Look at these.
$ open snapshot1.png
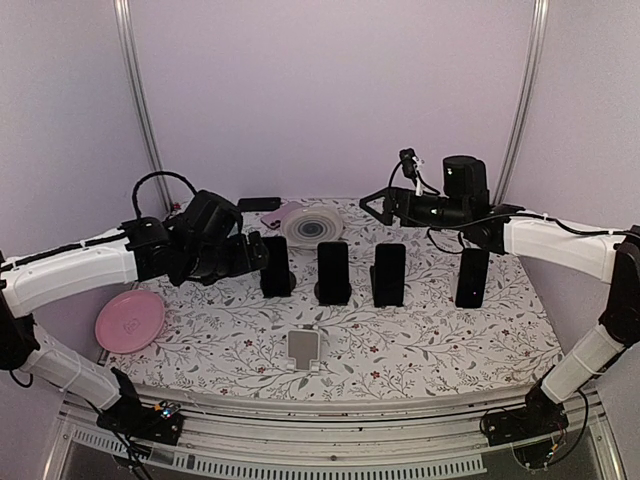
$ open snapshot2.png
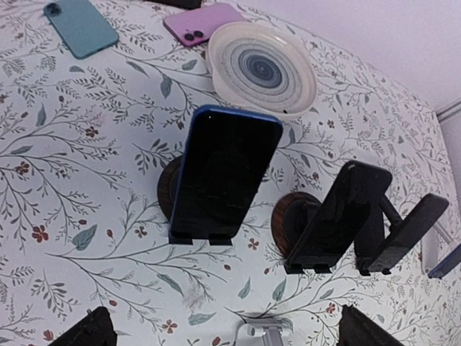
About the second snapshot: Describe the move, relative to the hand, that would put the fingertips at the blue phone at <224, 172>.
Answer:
Left 0 cm, up 0 cm, forward 14 cm.
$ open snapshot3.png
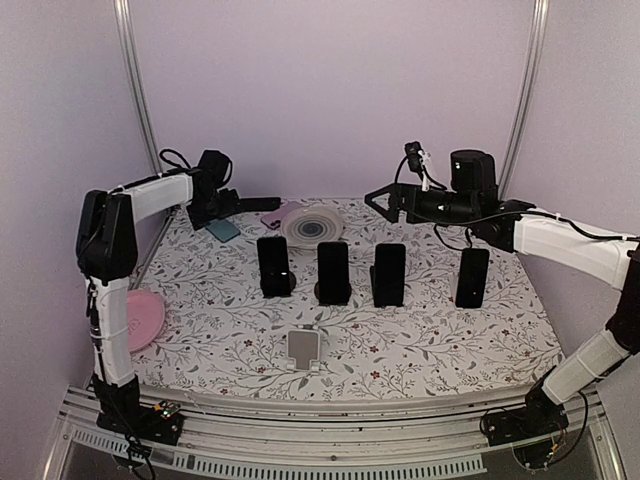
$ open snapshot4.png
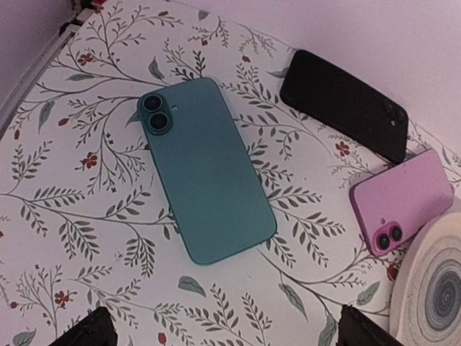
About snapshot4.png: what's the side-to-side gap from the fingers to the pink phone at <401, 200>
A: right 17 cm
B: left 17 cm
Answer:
A
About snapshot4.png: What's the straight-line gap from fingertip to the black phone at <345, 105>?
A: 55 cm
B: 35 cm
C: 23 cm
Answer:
C
